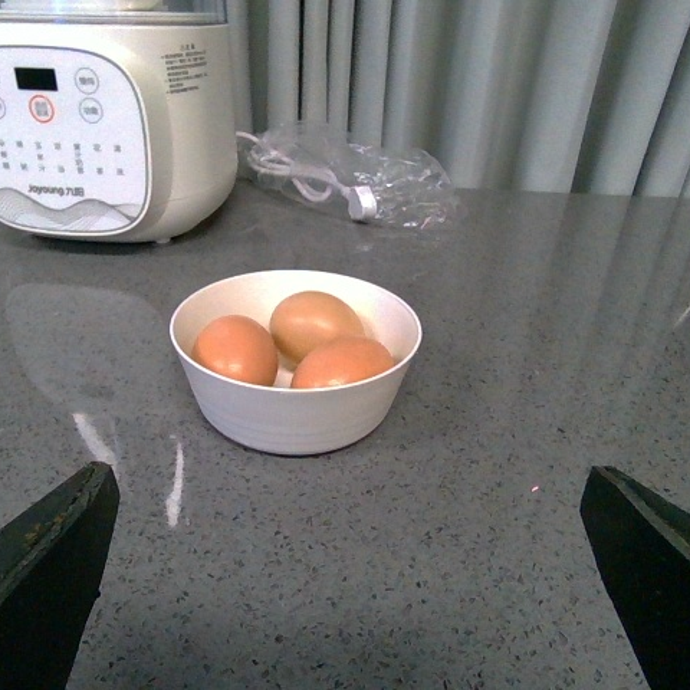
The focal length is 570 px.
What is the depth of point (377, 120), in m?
0.644
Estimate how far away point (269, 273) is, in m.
0.322
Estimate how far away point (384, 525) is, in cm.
22.8
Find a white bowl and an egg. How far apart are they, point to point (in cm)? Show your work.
White bowl: pixel (281, 420), depth: about 23.8 cm
Egg: pixel (236, 348), depth: about 26.7 cm
Gap in the image plane: about 3.7 cm
Depth gap = 26.7 - 23.8 = 2.9 cm
Distance = sqrt(gap in the image plane^2 + depth gap^2) = sqrt(3.7^2 + 2.9^2) = 4.7 cm
